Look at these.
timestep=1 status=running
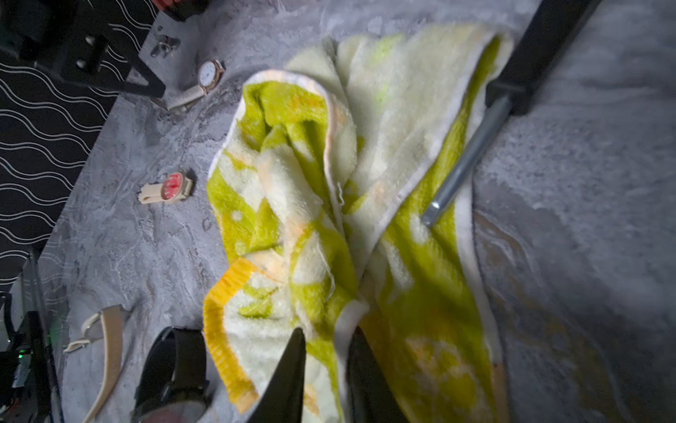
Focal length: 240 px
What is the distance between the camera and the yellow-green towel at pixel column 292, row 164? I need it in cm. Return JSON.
{"estimate_cm": 14.0}
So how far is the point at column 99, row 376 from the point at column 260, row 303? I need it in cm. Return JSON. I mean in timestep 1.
{"estimate_cm": 23.7}
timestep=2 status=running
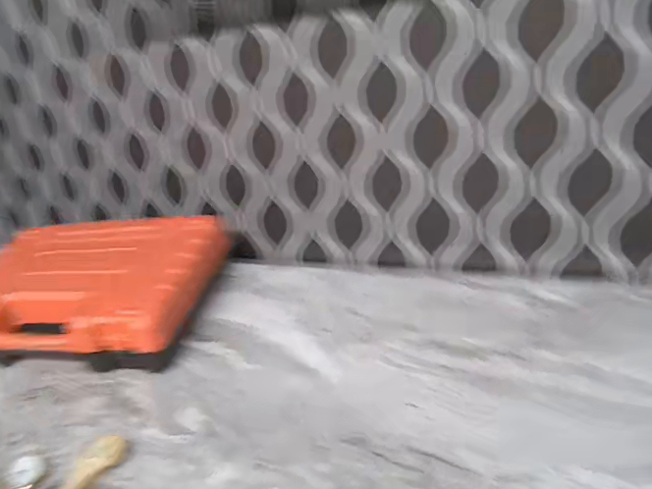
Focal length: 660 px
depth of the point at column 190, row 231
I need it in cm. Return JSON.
{"estimate_cm": 66.5}
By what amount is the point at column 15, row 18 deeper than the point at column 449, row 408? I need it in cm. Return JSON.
{"estimate_cm": 23.9}
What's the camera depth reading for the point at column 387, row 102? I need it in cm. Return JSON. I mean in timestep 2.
{"estimate_cm": 63.8}
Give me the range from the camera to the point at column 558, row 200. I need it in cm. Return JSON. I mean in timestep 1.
{"estimate_cm": 10.0}
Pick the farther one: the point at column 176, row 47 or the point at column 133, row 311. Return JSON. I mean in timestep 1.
{"estimate": "point at column 176, row 47"}
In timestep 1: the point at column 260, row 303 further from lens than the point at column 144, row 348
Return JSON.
{"estimate": false}
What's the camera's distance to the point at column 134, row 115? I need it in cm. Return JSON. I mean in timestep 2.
{"estimate_cm": 73.8}
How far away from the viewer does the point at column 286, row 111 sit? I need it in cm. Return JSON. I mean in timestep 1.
{"estimate_cm": 15.2}
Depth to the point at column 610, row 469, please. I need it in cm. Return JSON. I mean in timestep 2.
{"estimate_cm": 43.3}
